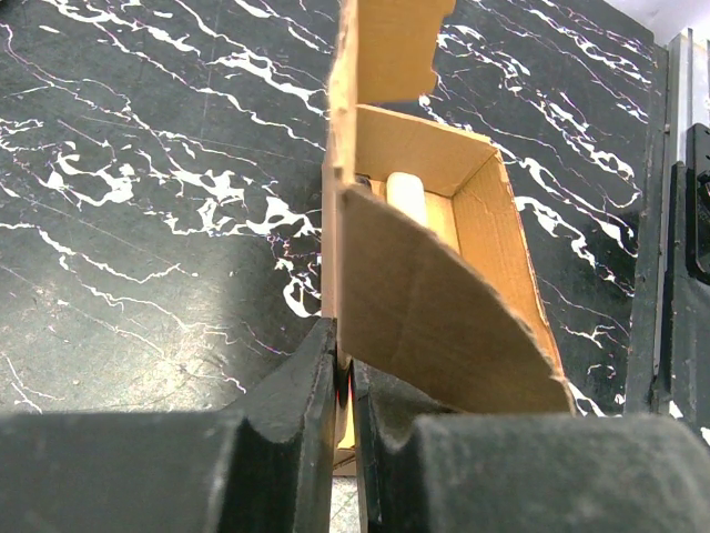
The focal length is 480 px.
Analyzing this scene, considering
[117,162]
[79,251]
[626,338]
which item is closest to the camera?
[79,251]

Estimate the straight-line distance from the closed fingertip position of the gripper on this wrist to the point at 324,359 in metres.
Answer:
0.043

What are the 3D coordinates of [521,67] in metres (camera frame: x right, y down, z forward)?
(0.150, -0.179, 0.431)

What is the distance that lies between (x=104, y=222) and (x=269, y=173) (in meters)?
0.093

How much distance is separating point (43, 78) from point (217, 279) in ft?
0.498

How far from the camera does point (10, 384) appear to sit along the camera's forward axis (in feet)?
0.627

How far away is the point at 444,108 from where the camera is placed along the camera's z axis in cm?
36.7

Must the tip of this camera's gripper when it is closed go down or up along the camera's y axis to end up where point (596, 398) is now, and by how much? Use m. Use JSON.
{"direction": "down", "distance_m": 0.061}

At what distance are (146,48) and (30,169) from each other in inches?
4.37

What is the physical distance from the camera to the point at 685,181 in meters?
0.434

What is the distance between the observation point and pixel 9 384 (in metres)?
0.191

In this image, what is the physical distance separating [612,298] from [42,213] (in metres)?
0.350

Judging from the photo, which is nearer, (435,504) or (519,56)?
(435,504)

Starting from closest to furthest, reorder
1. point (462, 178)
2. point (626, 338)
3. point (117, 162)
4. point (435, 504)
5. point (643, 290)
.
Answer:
point (435, 504) < point (117, 162) < point (462, 178) < point (626, 338) < point (643, 290)

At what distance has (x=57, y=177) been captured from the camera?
0.238m

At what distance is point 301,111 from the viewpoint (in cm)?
31.5

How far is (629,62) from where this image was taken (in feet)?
1.667

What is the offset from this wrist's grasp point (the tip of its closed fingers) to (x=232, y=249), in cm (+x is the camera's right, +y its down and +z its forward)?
(-6.1, -2.8, 10.3)

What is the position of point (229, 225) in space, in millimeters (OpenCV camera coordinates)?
(-68, -22, 258)

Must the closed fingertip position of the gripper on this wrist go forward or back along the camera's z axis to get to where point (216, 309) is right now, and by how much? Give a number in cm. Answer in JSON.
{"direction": "forward", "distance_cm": 8.6}

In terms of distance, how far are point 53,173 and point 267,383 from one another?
20.9 cm

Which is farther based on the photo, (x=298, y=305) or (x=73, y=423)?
(x=298, y=305)

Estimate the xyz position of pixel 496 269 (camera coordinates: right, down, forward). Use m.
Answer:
(0.077, 0.002, 0.261)

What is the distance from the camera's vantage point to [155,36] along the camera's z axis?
0.303 meters

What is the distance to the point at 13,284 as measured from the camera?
209 mm

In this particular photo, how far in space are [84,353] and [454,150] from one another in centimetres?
22.0

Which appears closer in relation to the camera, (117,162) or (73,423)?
(73,423)
